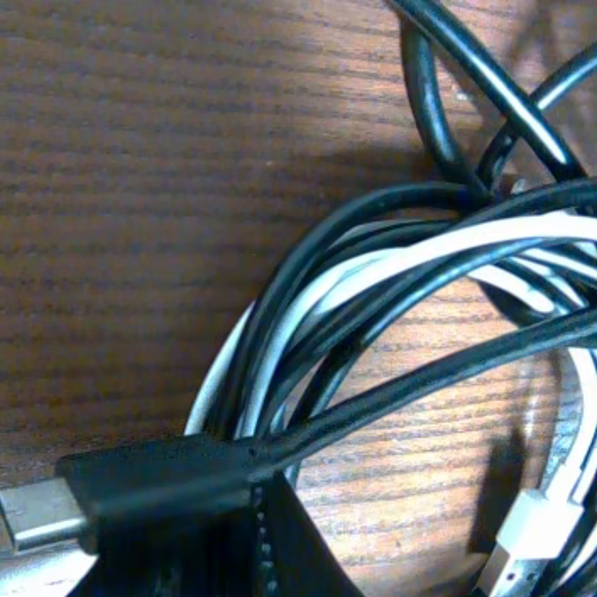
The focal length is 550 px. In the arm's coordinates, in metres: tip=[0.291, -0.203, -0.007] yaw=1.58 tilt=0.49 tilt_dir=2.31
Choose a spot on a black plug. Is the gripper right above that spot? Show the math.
Black plug: at (104, 491)
Going straight down, the gripper lands at: (201, 485)
Error right in the image ≈ -0.022 m
Error up in the image ≈ 0.014 m
Image right, in the arm's axes = (cos(yaw), sin(yaw)) = (cos(1.58), sin(1.58)) = (-0.009, 1.000)
Image up, in the arm's axes = (-sin(yaw), cos(yaw)) = (-1.000, -0.009)
Move = error right * image right + error up * image up = -0.022 * (-0.009, 1.000) + 0.014 * (-1.000, -0.009) = (-0.014, -0.022) m
Target = tip + move = (0.291, -0.203) + (-0.014, -0.022) = (0.277, -0.225) m
Distance to move = sqrt((-0.014)^2 + (-0.022)^2) = 0.026 m
Lined up (within 0.02 m)? 0.026 >= 0.02, so no
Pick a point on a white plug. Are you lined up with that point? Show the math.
White plug: at (528, 540)
Going straight down, the gripper lands at: (201, 485)
Error right in the image ≈ 0.070 m
Error up in the image ≈ -0.019 m
Image right, in the arm's axes = (cos(yaw), sin(yaw)) = (cos(1.58), sin(1.58)) = (-0.009, 1.000)
Image up, in the arm's axes = (-sin(yaw), cos(yaw)) = (-1.000, -0.009)
Move = error right * image right + error up * image up = 0.070 * (-0.009, 1.000) + (-0.019) * (-1.000, -0.009) = (0.018, 0.070) m
Target = tip + move = (0.291, -0.203) + (0.018, 0.070) = (0.309, -0.133) m
Distance to move = sqrt(0.018^2 + 0.070^2) = 0.072 m
Lined up (within 0.02 m)? 0.072 >= 0.02, so no
